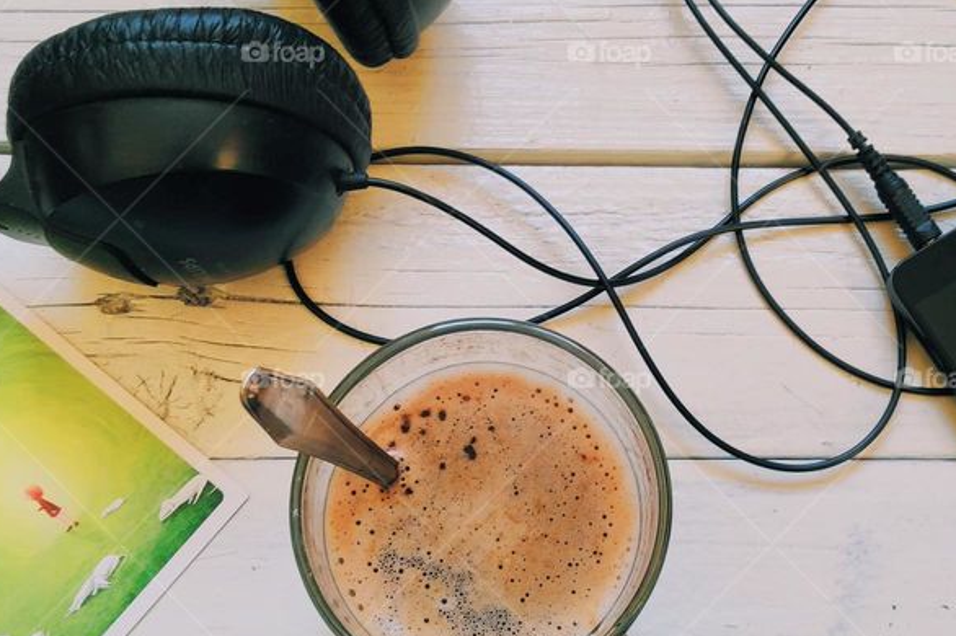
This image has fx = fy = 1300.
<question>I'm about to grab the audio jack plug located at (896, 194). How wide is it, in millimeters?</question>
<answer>9 millimeters.</answer>
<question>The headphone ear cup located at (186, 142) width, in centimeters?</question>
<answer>7.1 centimeters.</answer>
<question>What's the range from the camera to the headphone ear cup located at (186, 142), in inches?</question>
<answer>13.1 inches.</answer>
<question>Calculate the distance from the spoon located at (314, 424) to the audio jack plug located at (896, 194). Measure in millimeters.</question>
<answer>192 millimeters.</answer>
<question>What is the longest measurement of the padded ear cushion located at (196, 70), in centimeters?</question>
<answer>8.8 centimeters.</answer>
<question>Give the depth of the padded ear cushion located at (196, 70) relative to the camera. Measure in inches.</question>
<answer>13.2 inches.</answer>
